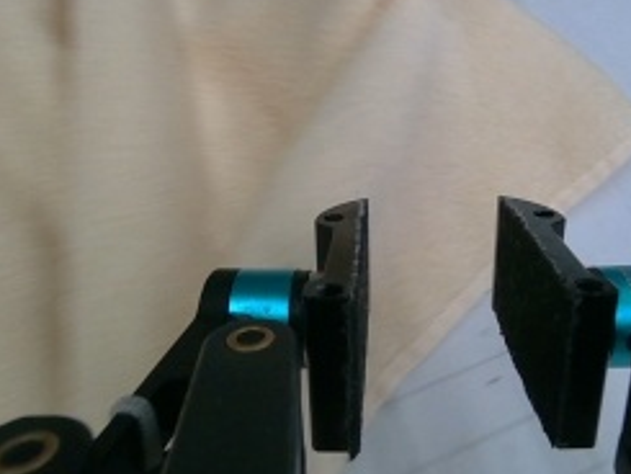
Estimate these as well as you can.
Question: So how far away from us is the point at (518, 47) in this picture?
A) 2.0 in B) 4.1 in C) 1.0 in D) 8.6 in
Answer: D

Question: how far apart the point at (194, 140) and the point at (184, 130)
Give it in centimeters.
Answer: 0.6 cm

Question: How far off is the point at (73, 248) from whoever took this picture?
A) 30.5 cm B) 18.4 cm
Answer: B

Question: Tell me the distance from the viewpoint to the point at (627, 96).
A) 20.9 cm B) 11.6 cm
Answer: A

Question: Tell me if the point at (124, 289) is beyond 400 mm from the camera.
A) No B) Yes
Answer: A

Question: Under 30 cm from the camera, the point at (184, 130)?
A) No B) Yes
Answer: B

